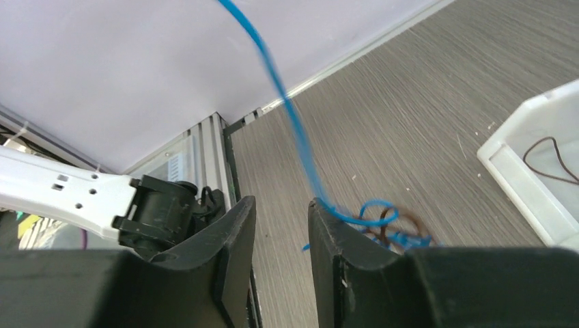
**Question:** Would you say the white bin at (543,196) is left or right of the gripper?
A) left
B) right
**Answer:** B)

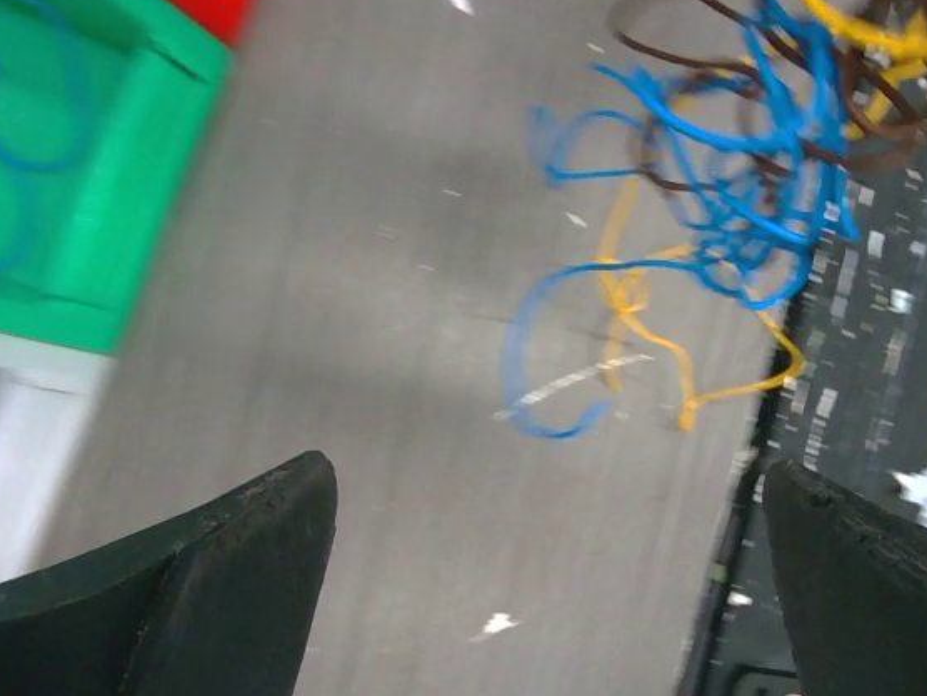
**Question:** Would you say the green plastic bin at (60,299) is left or right of the gripper?
A) left
B) right
**Answer:** A)

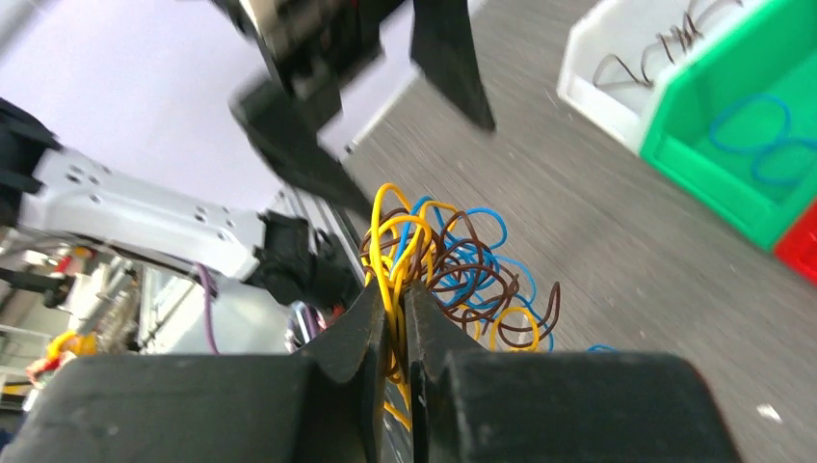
**Question:** Would you say the green plastic bin at (761,62) is left or right of the gripper?
A) left
B) right
**Answer:** B)

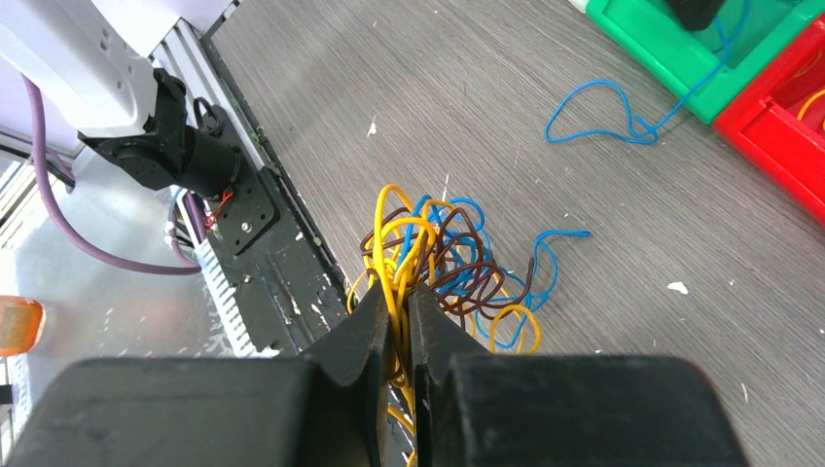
**Question:** Would you say the red bin at (769,124) is left or right of the gripper?
A) left
B) right
**Answer:** B)

